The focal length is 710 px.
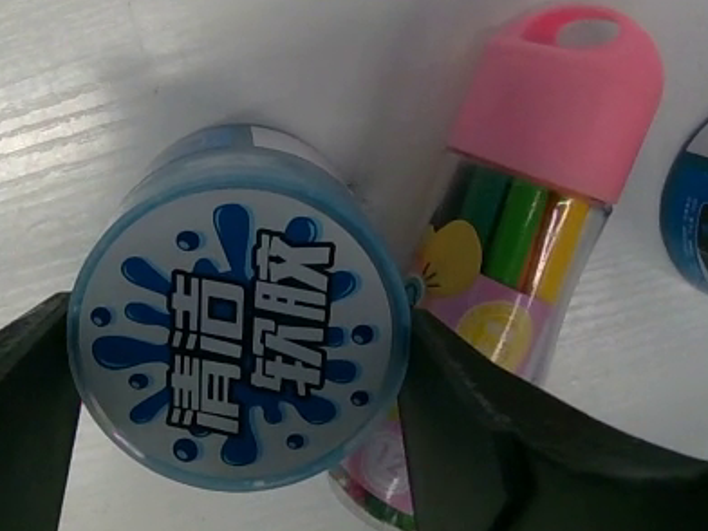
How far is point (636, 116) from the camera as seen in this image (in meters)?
0.165

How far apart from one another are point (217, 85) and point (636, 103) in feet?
0.328

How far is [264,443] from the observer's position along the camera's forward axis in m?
0.138

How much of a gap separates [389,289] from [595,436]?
5.3 cm

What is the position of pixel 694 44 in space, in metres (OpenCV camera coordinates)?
(0.090, -0.059, 0.197)

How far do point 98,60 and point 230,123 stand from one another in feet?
0.123

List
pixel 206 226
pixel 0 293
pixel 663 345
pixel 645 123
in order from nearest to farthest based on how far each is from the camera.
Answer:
pixel 206 226, pixel 645 123, pixel 0 293, pixel 663 345

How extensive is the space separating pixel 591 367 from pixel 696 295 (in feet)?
0.121

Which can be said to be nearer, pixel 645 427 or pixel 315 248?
pixel 315 248

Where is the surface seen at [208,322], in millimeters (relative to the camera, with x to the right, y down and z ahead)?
(-27, 10, 129)

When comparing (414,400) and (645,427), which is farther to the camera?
(645,427)

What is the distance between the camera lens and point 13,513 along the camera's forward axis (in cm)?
9.9

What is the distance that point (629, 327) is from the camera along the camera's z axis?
0.222 metres

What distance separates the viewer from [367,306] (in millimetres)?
131

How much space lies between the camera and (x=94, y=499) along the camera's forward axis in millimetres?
214

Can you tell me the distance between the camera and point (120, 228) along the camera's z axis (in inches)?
4.89

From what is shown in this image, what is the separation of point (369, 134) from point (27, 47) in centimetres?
9.1

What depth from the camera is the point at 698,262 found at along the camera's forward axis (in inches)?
7.84

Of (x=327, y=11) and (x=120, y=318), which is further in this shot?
(x=327, y=11)

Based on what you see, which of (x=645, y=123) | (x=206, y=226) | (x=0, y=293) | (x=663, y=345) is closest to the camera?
(x=206, y=226)

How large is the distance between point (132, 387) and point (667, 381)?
169 millimetres

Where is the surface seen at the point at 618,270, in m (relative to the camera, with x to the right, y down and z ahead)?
(0.076, 0.001, 0.215)

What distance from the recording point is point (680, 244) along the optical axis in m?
0.205
